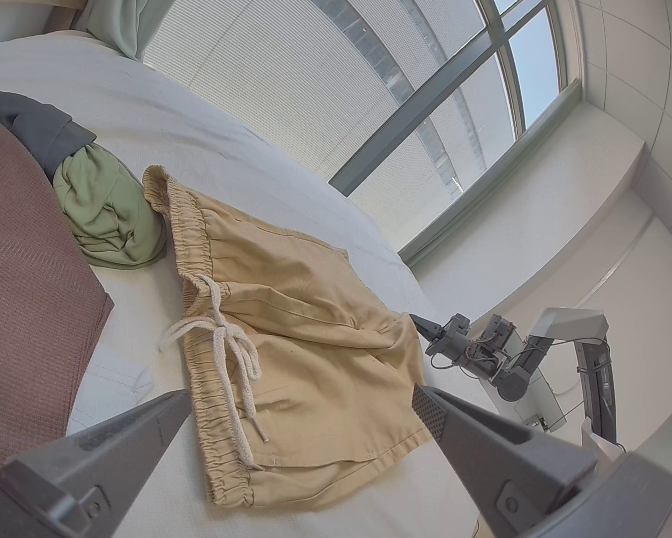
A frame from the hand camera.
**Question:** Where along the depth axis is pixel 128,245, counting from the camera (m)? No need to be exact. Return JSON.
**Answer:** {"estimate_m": 0.15}

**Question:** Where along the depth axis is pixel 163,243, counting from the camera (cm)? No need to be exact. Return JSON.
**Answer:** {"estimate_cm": 18}

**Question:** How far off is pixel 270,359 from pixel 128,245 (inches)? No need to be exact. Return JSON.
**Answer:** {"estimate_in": 6}

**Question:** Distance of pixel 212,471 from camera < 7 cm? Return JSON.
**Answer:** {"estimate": false}

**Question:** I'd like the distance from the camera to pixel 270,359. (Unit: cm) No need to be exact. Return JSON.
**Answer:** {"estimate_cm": 20}

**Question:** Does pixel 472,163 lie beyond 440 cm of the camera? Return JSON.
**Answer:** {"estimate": false}

